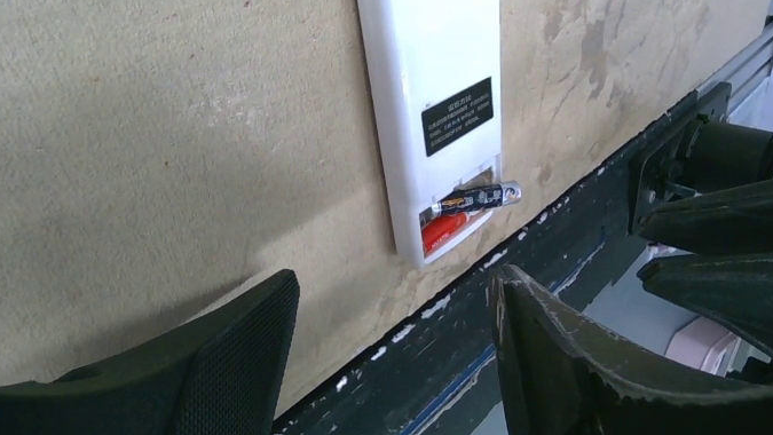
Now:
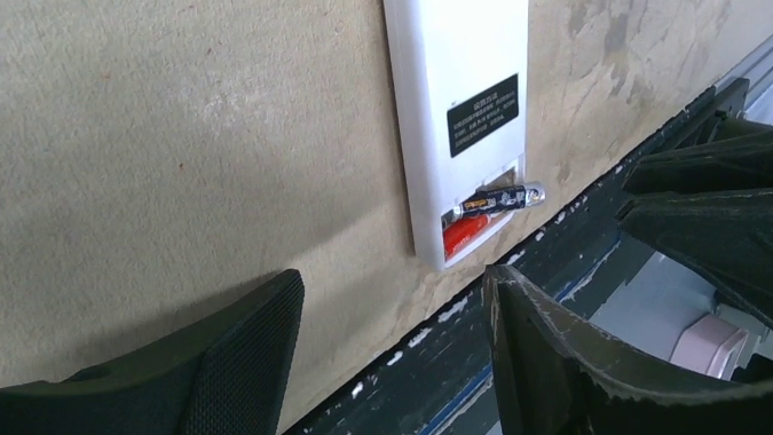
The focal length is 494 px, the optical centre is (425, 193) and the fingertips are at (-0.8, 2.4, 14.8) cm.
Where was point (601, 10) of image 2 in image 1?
[577, 17]
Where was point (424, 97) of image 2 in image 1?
[399, 99]
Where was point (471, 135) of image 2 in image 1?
[446, 136]
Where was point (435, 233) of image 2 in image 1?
[415, 231]
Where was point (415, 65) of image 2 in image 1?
[390, 69]
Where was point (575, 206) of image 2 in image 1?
[557, 207]
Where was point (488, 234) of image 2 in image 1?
[467, 231]
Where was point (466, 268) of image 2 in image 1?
[448, 266]
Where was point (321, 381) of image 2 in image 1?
[305, 375]
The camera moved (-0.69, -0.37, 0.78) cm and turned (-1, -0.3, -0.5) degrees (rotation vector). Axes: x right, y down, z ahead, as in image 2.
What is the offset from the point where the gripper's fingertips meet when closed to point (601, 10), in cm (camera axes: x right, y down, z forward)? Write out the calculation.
Match in image 1: (577, 17)
Lens distortion: small
With the camera's turn undone = (577, 17) rotated by (1, 0.3, 0.5) degrees = (582, 8)
Parallax in x = 582 - 601 = -19 px
Pixels from centre = 582 - 425 = 157 px
Depth = (focal length * move right - pixels from centre * move ahead) / parallax = (494 * (-0.69) - 157 * 0.78) / (-19) = (-340.86 - 122.46) / (-19) = -463.32 / (-19) = 24.4 cm
Right of the camera = (x - centre x) * depth / focal length = (601 - 425) * 24.4 / 494 = 8.7 cm
Down from the camera = (y - centre y) * depth / focal length = (10 - 193) * 24.4 / 494 = -9.0 cm
Offset = (right, down, depth) - fingertips = (8.7, -9.0, 24.4) - (-0.8, 2.4, 14.8) = (9.5, -11.4, 9.6) cm
Would the fingertips close on that exact spot? no
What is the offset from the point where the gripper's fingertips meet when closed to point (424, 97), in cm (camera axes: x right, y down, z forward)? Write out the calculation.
Match in image 1: (399, 99)
Lens distortion: small
With the camera's turn undone = (399, 99) rotated by (1, 0.3, 0.5) degrees = (402, 90)
Parallax in x = 402 - 424 = -22 px
Pixels from centre = 402 - 425 = -23 px
Depth = (focal length * move right - pixels from centre * move ahead) / parallax = (494 * (-0.69) - (-23) * 0.78) / (-22) = (-340.86 - (-17.94)) / (-22) = -322.92 / (-22) = 14.7 cm
Right of the camera = (x - centre x) * depth / focal length = (424 - 425) * 14.7 / 494 = 0.0 cm
Down from the camera = (y - centre y) * depth / focal length = (97 - 193) * 14.7 / 494 = -2.9 cm
Offset = (right, down, depth) - fingertips = (0.0, -2.9, 14.7) - (-0.8, 2.4, 14.8) = (0.8, -5.3, -0.1) cm
Would the fingertips close on that exact spot? no
